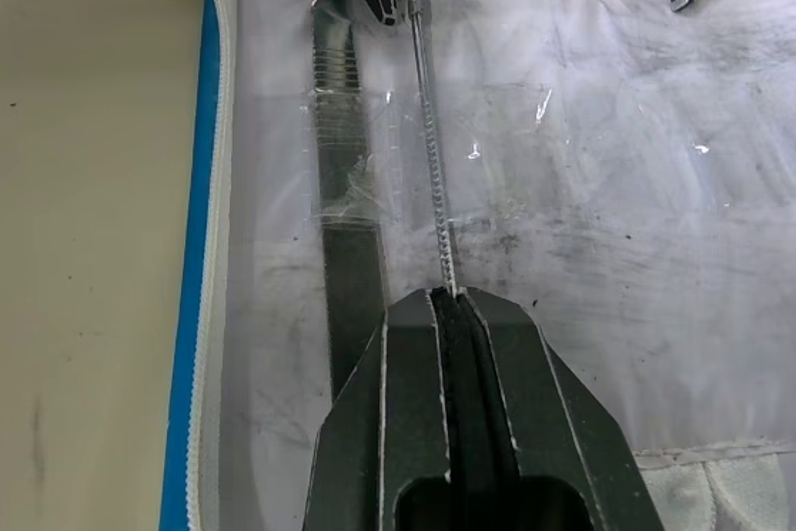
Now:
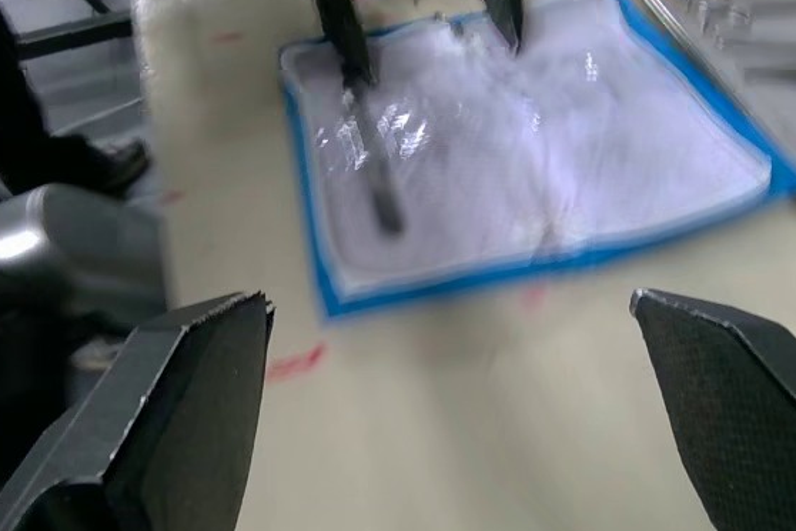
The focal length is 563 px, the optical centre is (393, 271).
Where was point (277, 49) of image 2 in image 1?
out of view
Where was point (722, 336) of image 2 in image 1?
on the gripper
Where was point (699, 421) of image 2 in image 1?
on the gripper
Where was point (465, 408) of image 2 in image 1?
out of view
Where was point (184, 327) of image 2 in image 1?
on the gripper
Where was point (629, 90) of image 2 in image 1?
out of view
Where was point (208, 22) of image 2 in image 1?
out of view
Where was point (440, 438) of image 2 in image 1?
out of view
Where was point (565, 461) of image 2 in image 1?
out of view
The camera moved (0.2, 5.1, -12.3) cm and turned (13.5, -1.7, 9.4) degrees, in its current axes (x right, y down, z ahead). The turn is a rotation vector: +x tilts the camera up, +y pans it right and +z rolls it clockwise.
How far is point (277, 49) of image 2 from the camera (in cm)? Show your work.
In image 1: out of view, so can't triangulate
Depth by eye: about 27.9 cm
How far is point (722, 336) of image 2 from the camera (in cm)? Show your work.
In image 1: it moves with the camera, so can't triangulate
Depth by eye: about 7.4 cm
